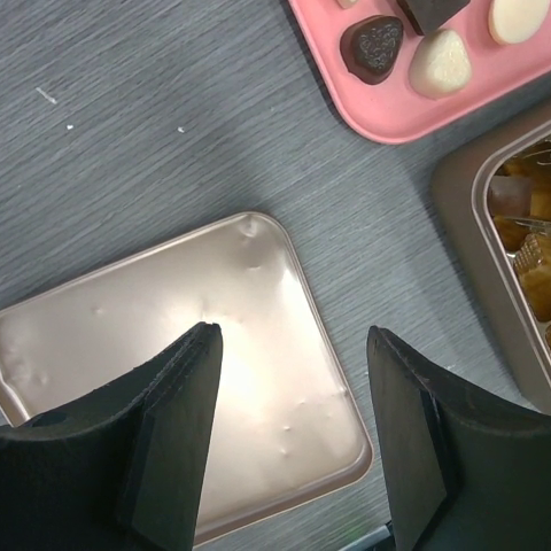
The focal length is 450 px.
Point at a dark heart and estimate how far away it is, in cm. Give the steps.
Position in the image: (373, 46)
Endpoints: (340, 49), (400, 49)
Size in the image = 400 − 340 = 60 px
Physical size ≈ 2.9 cm
Distance from the camera = focal length × physical size / size in the image = 450 × 2.9 / 60 = 21.8 cm
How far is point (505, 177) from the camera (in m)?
0.229
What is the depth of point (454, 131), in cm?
24.9
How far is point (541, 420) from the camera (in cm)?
7.0
